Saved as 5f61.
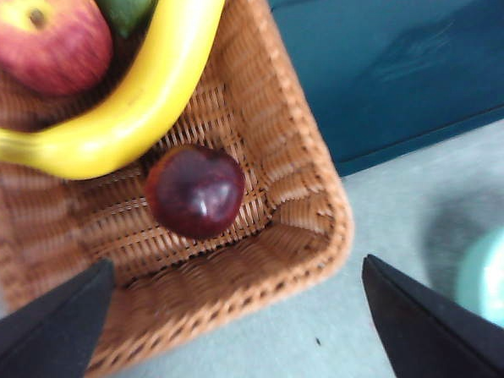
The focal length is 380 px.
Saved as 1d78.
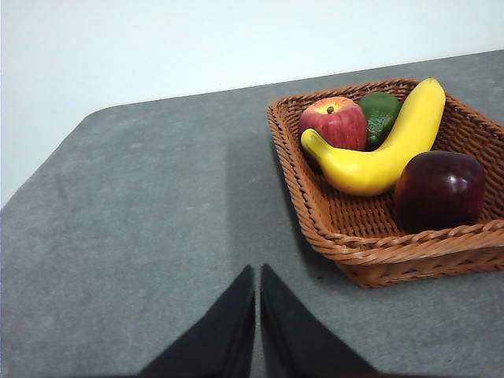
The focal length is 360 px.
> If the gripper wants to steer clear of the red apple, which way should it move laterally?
left
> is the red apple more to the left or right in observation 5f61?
left
